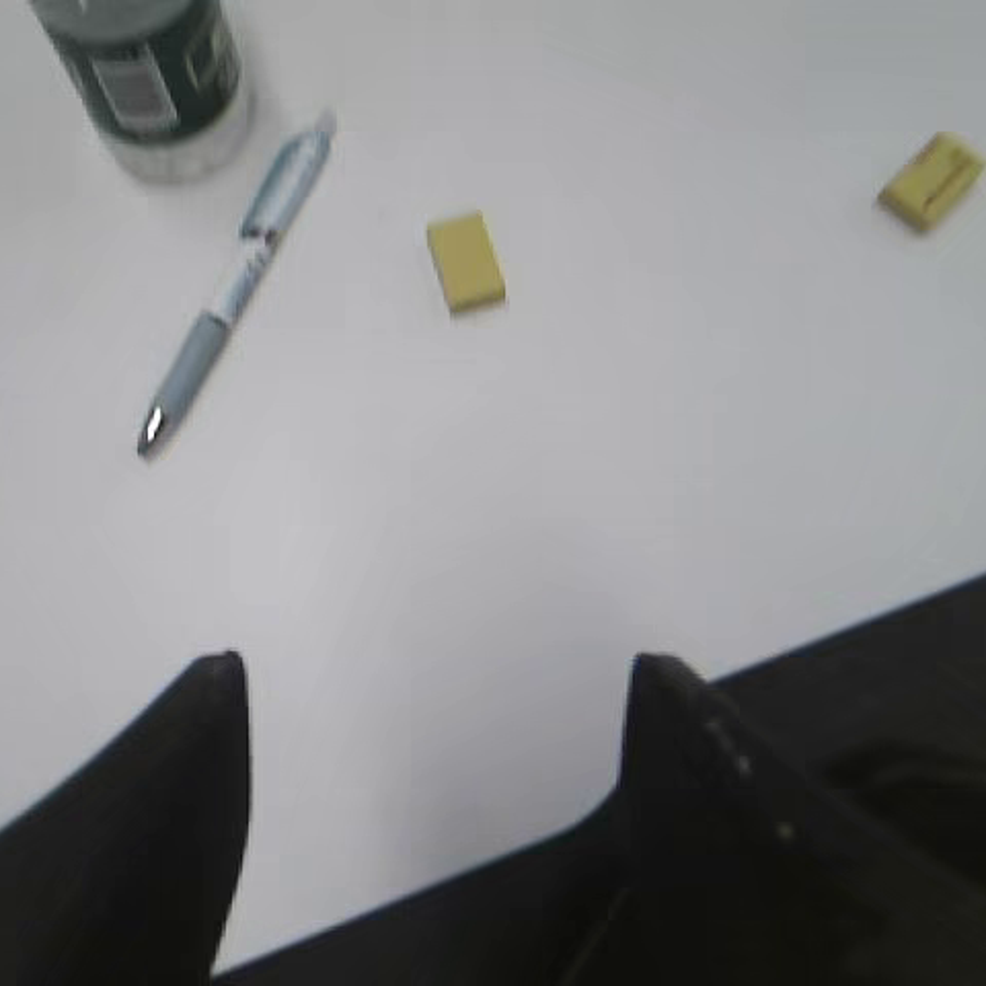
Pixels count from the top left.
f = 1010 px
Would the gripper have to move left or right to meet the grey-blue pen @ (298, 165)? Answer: Left, no doubt.
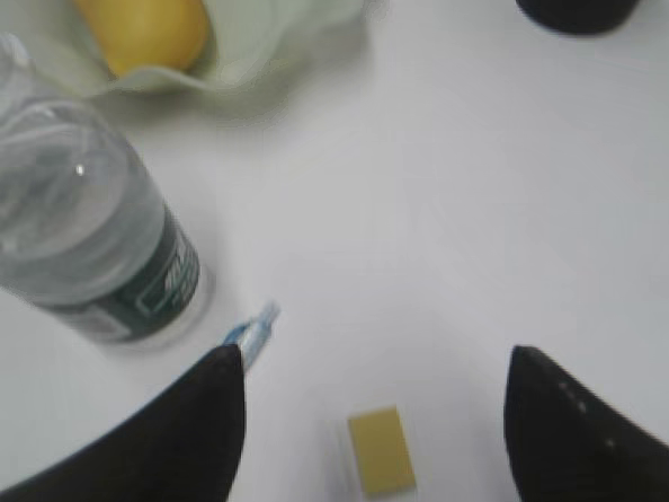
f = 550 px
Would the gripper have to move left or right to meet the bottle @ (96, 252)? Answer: Left, no doubt.
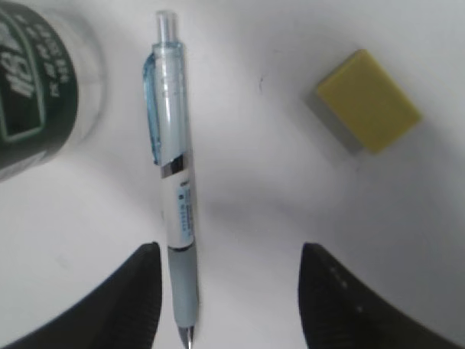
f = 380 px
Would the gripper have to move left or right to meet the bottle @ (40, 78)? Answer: Left, no doubt.
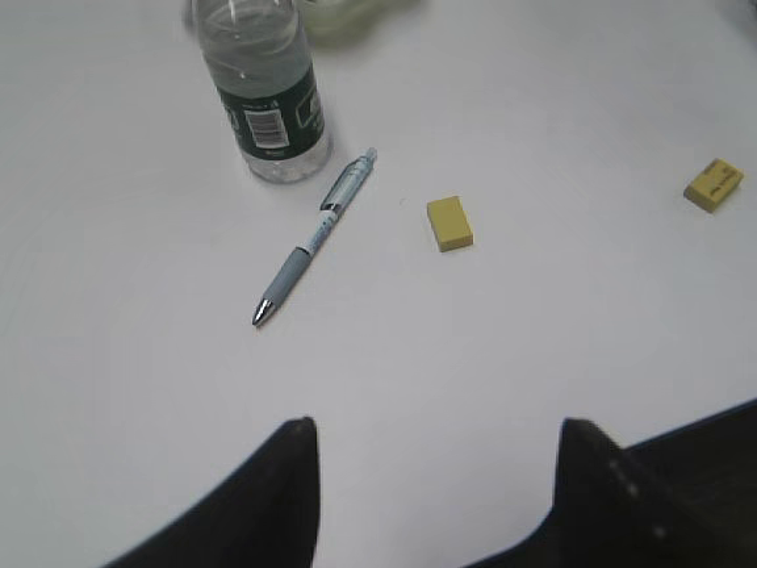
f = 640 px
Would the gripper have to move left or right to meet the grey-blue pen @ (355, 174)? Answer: Left, no doubt.
